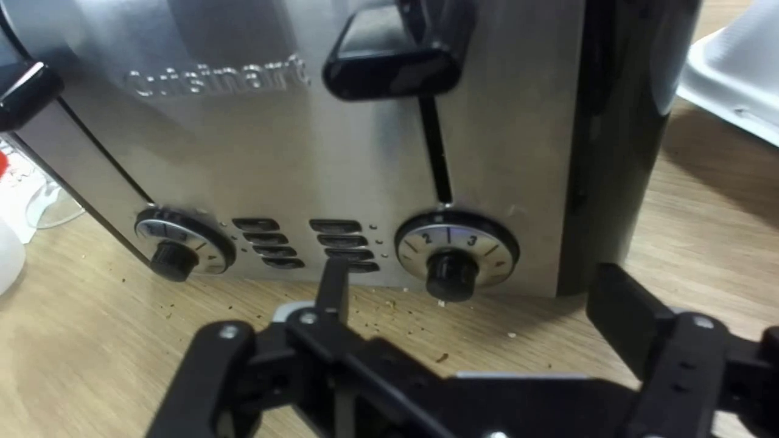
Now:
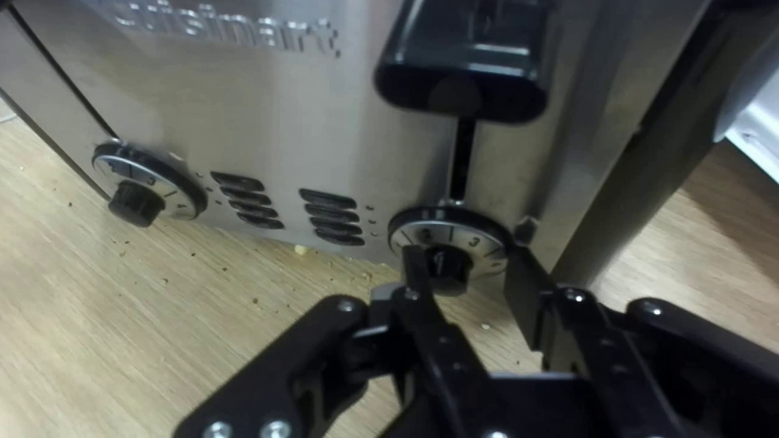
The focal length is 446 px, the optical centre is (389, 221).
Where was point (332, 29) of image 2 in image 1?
[300, 62]
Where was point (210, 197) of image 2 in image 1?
[236, 246]
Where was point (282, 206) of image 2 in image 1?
[297, 242]
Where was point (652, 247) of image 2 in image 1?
[671, 235]
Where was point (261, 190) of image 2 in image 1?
[277, 228]
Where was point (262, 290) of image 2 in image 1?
hidden
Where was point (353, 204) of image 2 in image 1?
[358, 226]
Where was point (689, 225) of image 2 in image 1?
[707, 209]
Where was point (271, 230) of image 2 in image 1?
[294, 271]
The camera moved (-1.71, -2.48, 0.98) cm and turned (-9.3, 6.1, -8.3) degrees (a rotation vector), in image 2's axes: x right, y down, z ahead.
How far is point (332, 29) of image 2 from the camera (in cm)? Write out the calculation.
Match in image 1: (300, 62)
Lens distortion: small
Without the rotation = (300, 62) rotated by (9.3, -6.1, 8.3) degrees = (273, -47)
Shift in y = -47 - 29 = -76 px
Pixels from centre = -47 - 221 = -268 px
Depth = (focal length · move down - pixels from centre · move ahead) / shift = (446 · (-2.48) - (-268) · 0.98) / (-76) = (-1106.08 - (-262.64)) / (-76) = -843.44 / (-76) = 11.1 cm
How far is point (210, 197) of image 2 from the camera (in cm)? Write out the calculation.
Match in image 1: (236, 246)
Lens distortion: small
Without the rotation = (236, 246) rotated by (9.3, -6.1, 8.3) degrees = (182, 146)
Shift in y = 146 - 197 = -51 px
Pixels from centre = 146 - 221 = -75 px
Depth = (focal length · move down - pixels from centre · move ahead) / shift = (446 · (-2.48) - (-75) · 0.98) / (-51) = (-1106.08 - (-73.5)) / (-51) = -1032.58 / (-51) = 20.2 cm
